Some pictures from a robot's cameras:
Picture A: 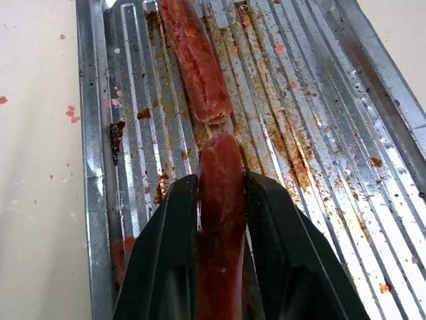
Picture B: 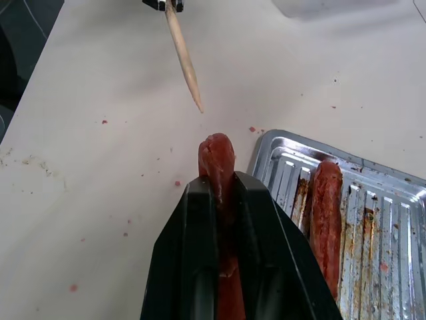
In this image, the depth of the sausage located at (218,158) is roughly 3.5 inches.
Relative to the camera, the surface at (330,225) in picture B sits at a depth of 6.4 inches.
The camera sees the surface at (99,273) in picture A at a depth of 4.0 inches.
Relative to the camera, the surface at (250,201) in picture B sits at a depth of 2.8 inches.
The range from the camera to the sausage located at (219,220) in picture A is 3.4 inches.
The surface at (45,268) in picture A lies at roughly 4.6 inches from the camera.
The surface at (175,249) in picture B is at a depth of 2.5 inches.
